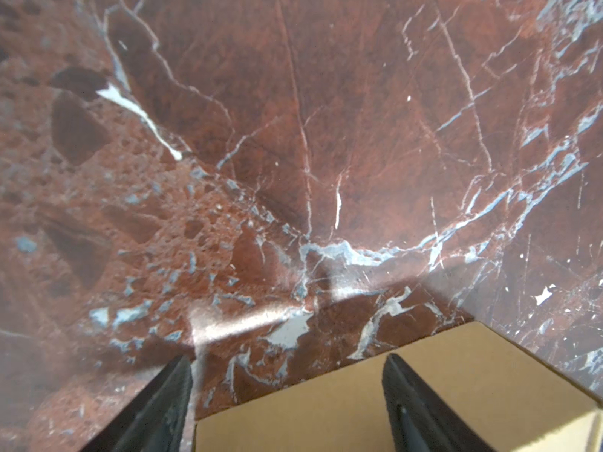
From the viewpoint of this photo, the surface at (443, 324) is 0.14 m away.
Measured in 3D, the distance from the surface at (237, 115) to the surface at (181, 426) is 0.10 m.
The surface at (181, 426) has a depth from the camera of 0.08 m.
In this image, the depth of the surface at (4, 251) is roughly 0.07 m.
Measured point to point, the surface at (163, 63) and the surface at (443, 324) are 0.16 m apart.
